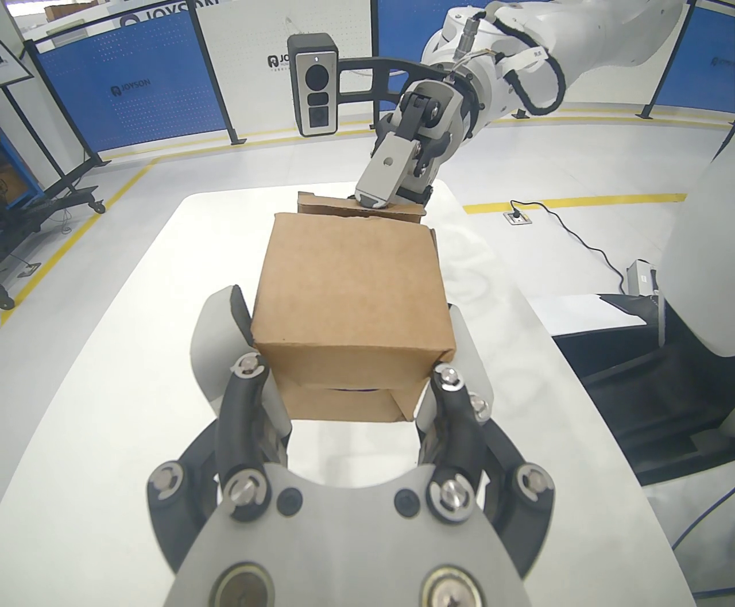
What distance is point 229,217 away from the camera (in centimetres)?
54.6

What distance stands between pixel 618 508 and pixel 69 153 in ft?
13.418

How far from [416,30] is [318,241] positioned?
10.257 feet

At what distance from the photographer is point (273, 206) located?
57.0 cm

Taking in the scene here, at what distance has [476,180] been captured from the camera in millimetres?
1885

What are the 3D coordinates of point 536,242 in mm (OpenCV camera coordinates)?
(962, -342, 1395)

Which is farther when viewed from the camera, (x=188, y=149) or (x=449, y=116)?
(x=188, y=149)

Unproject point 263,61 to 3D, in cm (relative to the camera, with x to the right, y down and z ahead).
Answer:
(-76.7, -215.4, 227.4)

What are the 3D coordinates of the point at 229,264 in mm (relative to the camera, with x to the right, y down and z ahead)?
(-199, -72, 445)

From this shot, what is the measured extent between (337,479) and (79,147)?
4040mm

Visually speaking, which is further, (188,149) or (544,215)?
(188,149)

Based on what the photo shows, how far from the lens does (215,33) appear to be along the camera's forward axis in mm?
2093

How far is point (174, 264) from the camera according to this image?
1.483 ft

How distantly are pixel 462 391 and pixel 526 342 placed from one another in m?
0.297

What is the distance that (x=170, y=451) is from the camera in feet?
0.837

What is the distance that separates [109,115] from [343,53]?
2.301 m

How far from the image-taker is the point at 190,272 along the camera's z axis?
437 millimetres

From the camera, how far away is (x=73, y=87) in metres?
2.211

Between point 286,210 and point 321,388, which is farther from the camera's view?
point 286,210

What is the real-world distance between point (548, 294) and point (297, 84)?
4.338 ft

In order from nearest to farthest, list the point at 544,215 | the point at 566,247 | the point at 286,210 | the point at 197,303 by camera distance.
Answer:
the point at 197,303
the point at 286,210
the point at 566,247
the point at 544,215

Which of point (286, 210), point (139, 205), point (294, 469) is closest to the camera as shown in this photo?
point (294, 469)

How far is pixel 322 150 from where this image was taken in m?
2.447
